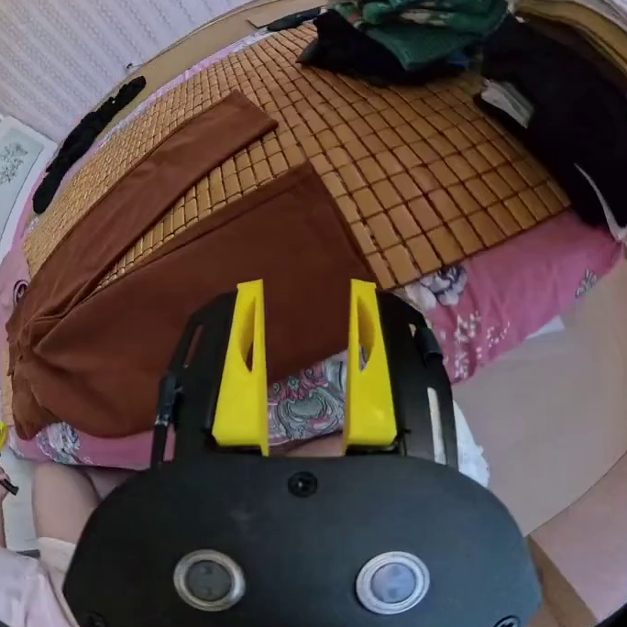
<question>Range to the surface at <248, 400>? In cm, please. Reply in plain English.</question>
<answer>Around 7.0 centimetres.</answer>
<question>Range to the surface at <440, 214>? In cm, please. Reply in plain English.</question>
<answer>Around 22.3 centimetres.</answer>
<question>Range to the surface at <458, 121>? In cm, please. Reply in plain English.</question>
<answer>Around 23.3 centimetres.</answer>
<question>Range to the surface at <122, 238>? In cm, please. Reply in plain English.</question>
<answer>Around 35.0 centimetres.</answer>
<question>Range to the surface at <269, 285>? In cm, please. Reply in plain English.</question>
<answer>Around 24.9 centimetres.</answer>
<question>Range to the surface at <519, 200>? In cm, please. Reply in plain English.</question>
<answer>Around 19.9 centimetres.</answer>
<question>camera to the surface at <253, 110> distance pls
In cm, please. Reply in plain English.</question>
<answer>The depth is 32.8 centimetres.</answer>
